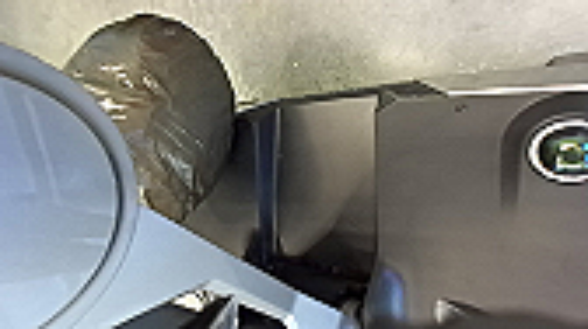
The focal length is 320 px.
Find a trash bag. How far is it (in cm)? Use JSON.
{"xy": [145, 64], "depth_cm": 36.8}
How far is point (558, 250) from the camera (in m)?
0.279
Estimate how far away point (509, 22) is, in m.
0.481
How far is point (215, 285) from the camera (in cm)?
26.6
